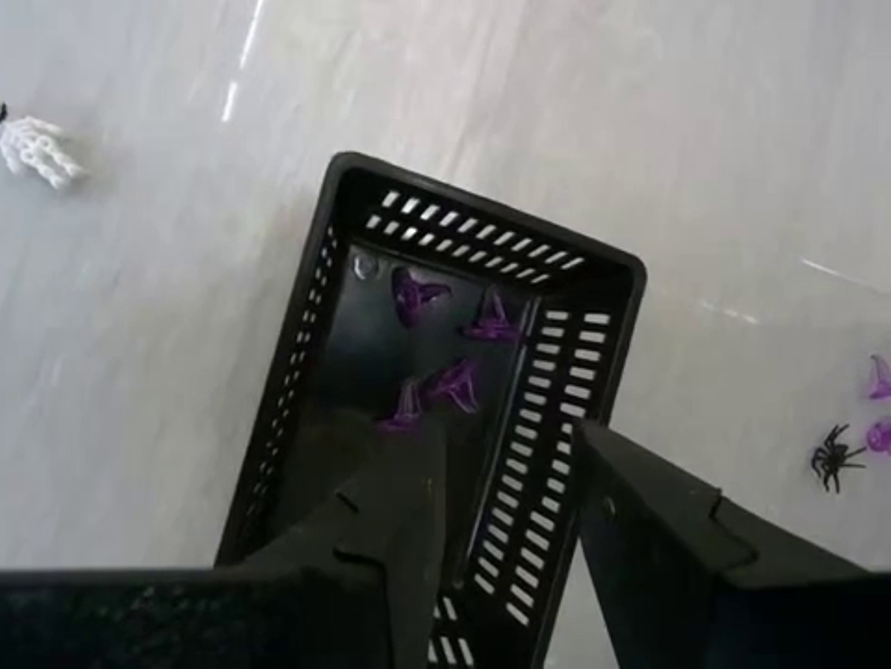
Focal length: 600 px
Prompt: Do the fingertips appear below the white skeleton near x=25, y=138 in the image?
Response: Yes.

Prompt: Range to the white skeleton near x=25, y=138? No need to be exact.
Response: 19 cm.

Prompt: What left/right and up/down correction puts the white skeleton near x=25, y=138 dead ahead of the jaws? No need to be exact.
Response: Left: 15 cm and up: 5 cm.

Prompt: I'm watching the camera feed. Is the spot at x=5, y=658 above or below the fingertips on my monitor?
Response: Below.

